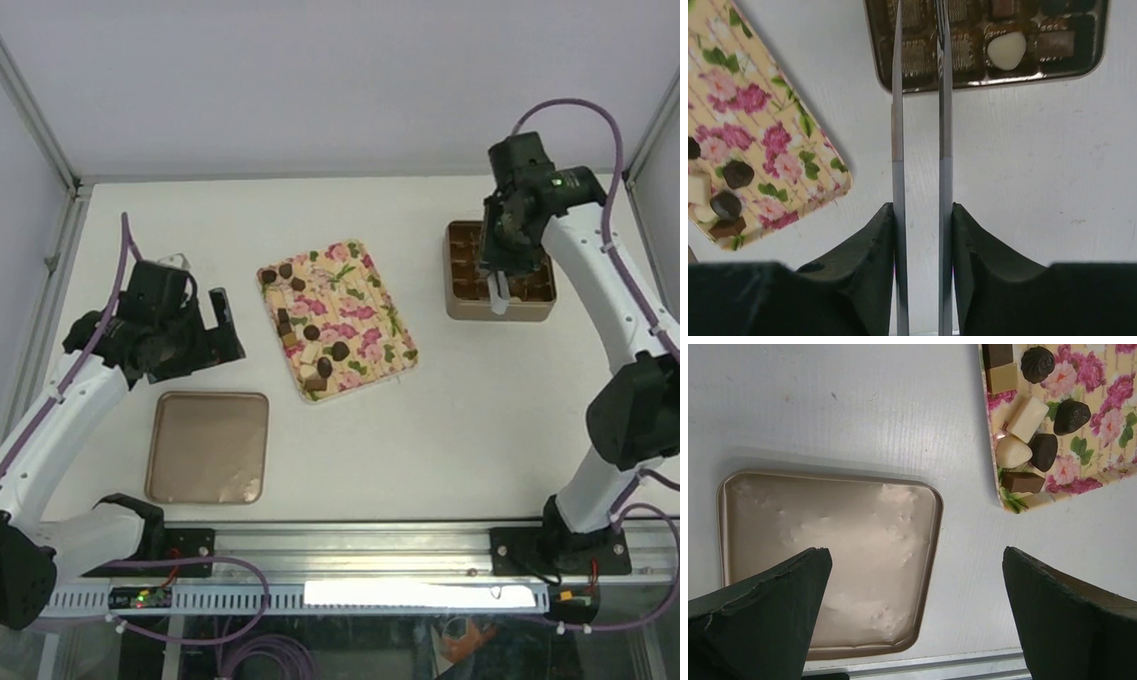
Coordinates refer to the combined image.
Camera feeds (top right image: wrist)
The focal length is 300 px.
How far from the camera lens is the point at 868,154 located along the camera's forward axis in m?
0.341

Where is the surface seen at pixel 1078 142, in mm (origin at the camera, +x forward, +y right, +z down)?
(313, 177, -26)

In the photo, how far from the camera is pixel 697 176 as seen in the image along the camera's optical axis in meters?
0.352

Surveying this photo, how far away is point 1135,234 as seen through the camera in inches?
13.70

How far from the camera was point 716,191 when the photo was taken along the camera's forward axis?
373 mm

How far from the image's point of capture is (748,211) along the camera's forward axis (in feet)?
1.250

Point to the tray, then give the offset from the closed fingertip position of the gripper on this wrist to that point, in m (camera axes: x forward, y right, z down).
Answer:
(769, 105), offset (0.176, -0.156, -0.085)

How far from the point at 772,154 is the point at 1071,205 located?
34.7 centimetres

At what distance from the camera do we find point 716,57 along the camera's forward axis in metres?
0.311

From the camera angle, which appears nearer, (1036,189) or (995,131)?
(995,131)

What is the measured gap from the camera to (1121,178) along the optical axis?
12.72 inches

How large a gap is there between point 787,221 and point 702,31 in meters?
0.215

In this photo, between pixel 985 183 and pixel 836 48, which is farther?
pixel 985 183

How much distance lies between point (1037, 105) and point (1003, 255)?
0.260 m

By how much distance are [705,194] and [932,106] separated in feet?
0.921

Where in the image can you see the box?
[993, 78]

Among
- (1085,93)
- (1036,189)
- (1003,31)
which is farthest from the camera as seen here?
(1036,189)

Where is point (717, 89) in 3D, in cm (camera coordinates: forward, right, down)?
(32.3, -20.2, -8.2)

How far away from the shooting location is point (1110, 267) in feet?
0.107
